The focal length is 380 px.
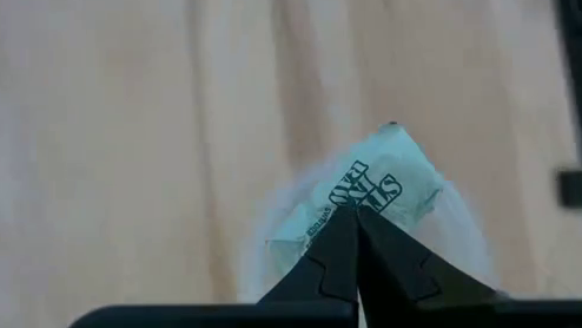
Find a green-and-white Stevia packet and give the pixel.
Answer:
(374, 190)

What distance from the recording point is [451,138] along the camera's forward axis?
0.726 feet

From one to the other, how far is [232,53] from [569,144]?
21.4 centimetres

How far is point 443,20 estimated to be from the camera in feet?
0.745

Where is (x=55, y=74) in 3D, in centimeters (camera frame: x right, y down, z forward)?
(-12.4, -4.7, 20.8)

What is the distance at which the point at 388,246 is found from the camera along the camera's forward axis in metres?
0.078

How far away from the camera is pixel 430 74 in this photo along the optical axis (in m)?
0.224

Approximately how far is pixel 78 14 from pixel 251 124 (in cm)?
11.1

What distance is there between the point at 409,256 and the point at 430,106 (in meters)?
0.169

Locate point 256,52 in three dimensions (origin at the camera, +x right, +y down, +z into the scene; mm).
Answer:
(-20, -63, 217)

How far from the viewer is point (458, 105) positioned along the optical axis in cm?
22.4

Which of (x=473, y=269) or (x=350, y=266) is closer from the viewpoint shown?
(x=350, y=266)

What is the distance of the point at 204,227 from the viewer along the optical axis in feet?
0.680

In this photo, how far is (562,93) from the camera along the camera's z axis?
22.9cm

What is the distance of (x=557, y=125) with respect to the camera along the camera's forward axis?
0.227 m

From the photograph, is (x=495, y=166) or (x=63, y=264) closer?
(x=63, y=264)

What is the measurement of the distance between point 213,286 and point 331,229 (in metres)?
0.136
